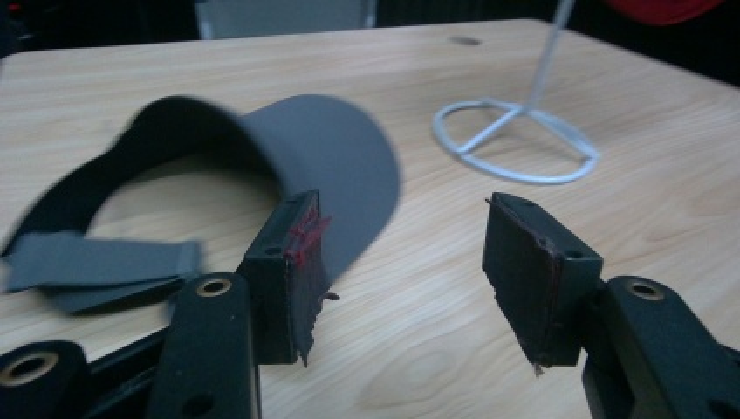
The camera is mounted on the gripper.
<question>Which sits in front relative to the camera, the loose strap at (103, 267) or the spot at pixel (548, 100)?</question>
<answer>the loose strap at (103, 267)</answer>
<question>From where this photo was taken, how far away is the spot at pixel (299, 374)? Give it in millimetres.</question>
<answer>roughly 160 millimetres</answer>
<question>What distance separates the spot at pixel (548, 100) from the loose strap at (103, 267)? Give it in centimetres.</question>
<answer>roughly 42.8 centimetres</answer>
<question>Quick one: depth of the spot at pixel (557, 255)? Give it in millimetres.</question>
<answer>roughly 74 millimetres</answer>
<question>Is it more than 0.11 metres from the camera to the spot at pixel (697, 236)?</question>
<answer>yes</answer>
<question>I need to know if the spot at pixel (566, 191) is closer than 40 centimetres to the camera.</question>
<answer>yes</answer>
